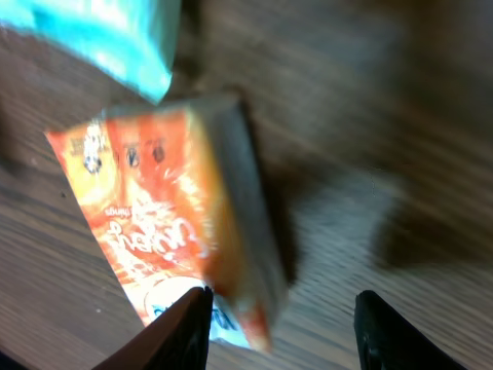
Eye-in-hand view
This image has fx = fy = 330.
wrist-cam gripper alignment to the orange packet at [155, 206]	left by 3.3 centimetres, then up by 3.0 centimetres
